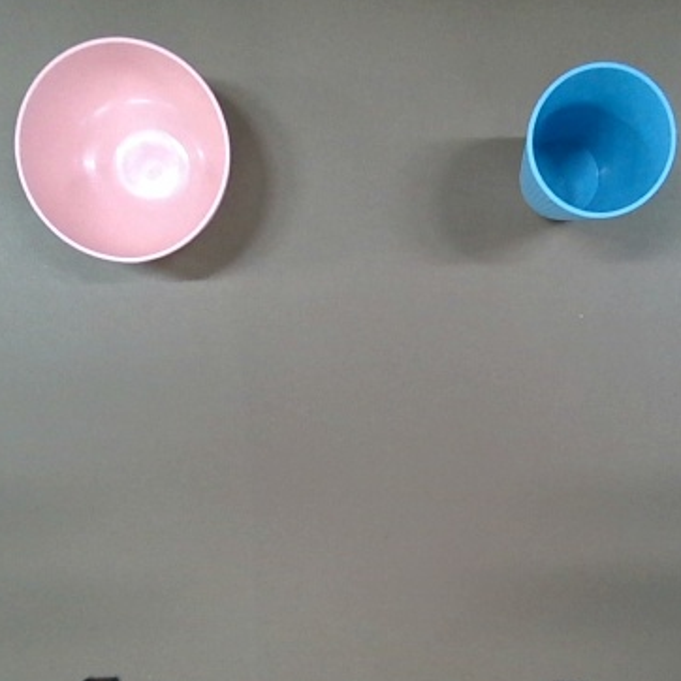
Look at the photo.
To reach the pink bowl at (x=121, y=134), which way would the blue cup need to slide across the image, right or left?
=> left
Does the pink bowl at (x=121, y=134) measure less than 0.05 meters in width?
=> no
